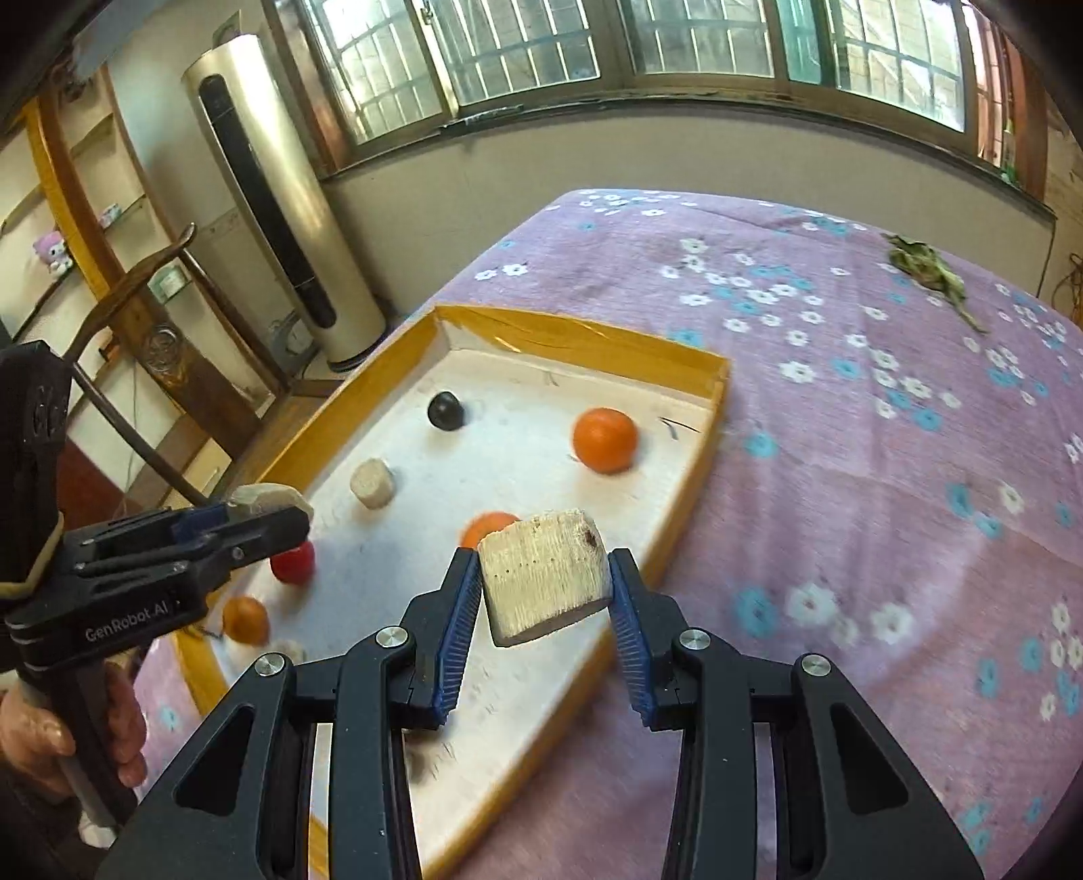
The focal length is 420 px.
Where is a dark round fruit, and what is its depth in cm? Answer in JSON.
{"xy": [445, 411], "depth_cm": 26.6}
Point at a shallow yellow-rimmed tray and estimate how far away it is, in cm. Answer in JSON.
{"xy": [524, 374], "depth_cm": 29.4}
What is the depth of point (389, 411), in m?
0.31
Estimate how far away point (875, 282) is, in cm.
28.5
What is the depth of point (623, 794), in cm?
12.3
